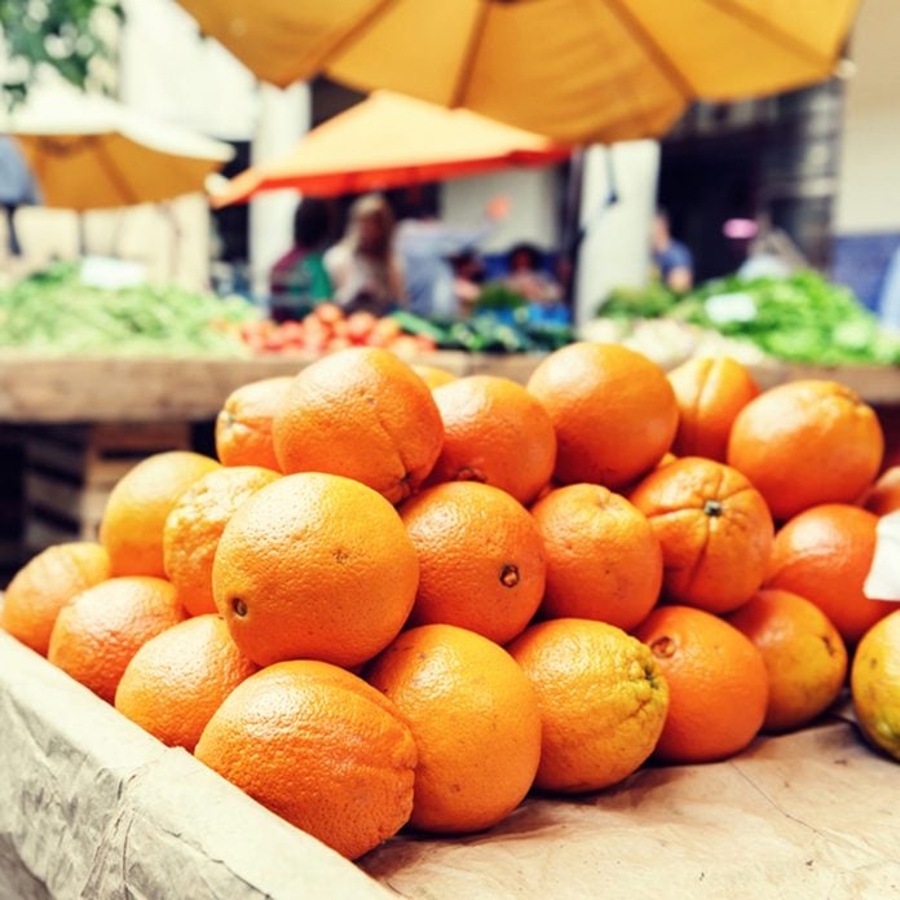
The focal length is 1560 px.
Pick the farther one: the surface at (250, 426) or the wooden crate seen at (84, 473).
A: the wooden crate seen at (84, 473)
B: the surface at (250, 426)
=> A
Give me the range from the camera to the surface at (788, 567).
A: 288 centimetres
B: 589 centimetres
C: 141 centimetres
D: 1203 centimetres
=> A
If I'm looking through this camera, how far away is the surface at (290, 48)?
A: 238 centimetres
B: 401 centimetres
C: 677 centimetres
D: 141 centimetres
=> B
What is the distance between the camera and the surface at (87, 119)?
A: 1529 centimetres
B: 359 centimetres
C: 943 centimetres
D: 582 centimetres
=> D
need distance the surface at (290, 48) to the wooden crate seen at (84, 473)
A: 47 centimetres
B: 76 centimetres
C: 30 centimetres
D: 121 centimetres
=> D
